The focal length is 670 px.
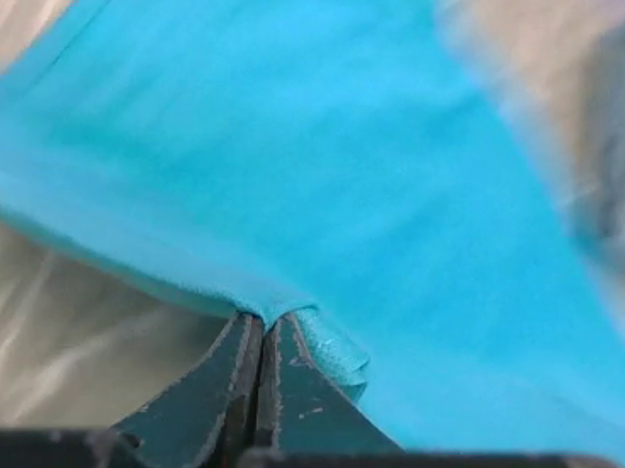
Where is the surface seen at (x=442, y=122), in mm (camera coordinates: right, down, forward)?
(103, -89, 533)

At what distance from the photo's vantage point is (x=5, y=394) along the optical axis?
1.044 feet

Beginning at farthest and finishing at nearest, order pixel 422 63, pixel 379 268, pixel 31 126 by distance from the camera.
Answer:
pixel 422 63, pixel 379 268, pixel 31 126

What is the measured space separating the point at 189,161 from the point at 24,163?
9.5cm

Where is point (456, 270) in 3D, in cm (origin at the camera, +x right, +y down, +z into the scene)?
(11.1, 2.8, 52.0)

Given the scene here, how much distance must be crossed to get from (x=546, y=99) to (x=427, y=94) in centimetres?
16.5

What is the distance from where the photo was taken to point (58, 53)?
0.36m

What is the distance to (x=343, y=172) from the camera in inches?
18.27

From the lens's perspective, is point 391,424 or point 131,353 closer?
point 131,353

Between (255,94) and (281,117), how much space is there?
23mm

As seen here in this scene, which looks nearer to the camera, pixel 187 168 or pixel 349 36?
pixel 187 168

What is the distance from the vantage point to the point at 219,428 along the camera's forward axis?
0.263 ft

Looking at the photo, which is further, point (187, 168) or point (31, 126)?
point (187, 168)

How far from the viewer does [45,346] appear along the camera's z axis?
0.33 metres

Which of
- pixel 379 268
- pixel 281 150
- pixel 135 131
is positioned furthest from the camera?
pixel 379 268

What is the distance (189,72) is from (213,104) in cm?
2.4

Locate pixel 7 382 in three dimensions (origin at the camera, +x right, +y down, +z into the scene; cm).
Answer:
(-14.9, 7.3, 31.9)

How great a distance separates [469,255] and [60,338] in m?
0.32

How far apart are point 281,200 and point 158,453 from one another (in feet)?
1.19

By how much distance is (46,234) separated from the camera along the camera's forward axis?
316mm

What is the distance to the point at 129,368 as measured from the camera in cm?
35.7

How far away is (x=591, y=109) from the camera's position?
2.158 feet

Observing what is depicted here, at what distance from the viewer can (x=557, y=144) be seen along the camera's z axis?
0.64 metres
